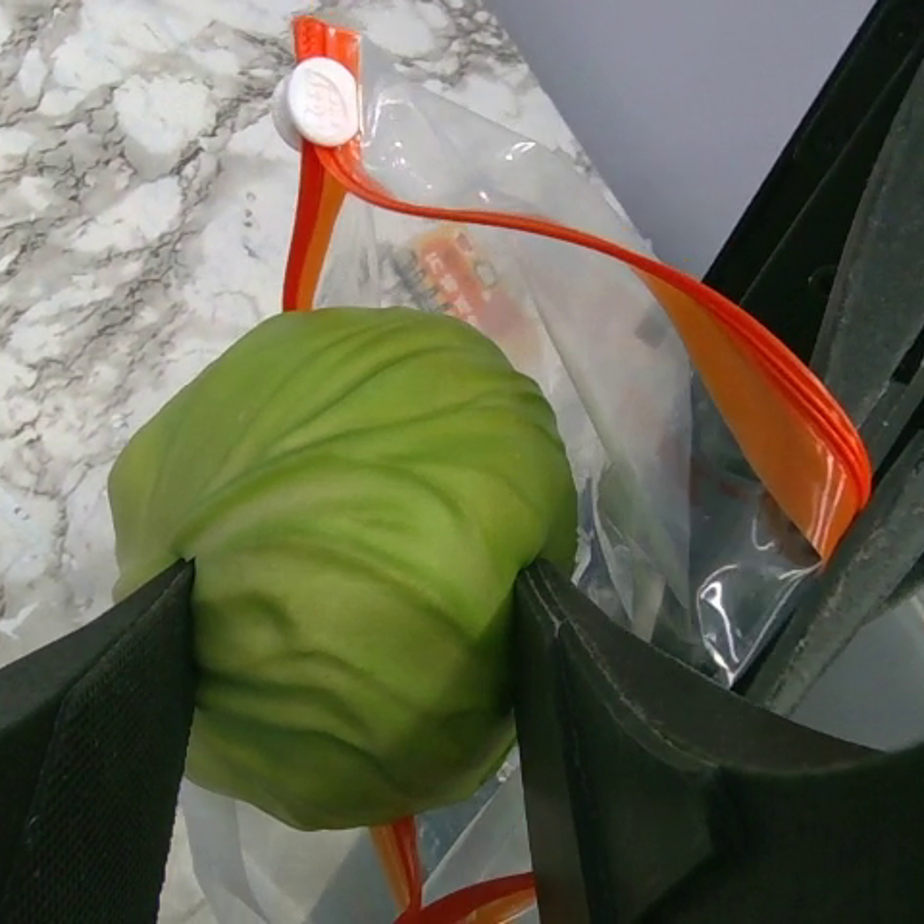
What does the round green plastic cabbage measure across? Approx. 0.081 metres
